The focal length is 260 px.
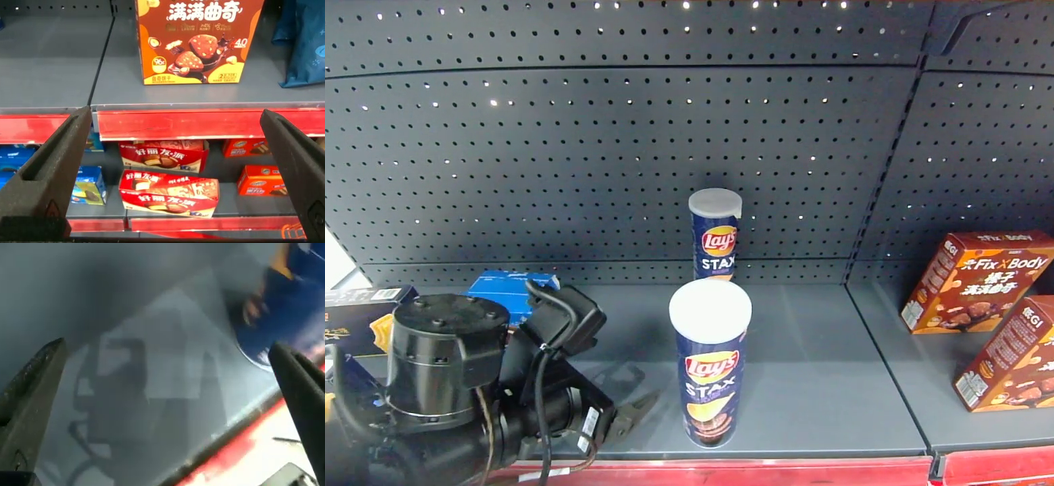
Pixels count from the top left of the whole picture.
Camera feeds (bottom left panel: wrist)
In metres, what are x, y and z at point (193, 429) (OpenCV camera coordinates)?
(0.023, 0.048, 0.195)

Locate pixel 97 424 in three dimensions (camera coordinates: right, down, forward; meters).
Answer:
(-0.050, 0.046, 0.198)

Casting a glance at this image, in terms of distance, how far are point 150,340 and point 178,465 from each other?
0.100 metres

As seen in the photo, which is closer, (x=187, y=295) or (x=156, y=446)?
(x=156, y=446)

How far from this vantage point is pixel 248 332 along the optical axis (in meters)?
0.179

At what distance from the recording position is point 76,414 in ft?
0.658

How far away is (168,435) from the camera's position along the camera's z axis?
194 millimetres

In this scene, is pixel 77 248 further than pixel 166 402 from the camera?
Yes

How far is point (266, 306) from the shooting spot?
0.146 meters

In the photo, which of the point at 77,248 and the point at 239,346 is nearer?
the point at 239,346

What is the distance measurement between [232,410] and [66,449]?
0.129 metres

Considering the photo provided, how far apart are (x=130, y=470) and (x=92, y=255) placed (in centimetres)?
19.6

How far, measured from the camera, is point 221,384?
0.204m

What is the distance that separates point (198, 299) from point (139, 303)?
5.1 cm

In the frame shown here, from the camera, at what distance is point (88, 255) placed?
24.4 centimetres

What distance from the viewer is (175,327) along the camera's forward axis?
220 millimetres

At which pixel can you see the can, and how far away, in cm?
[323, 288], 10.8 cm

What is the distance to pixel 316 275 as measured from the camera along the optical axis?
10.7cm
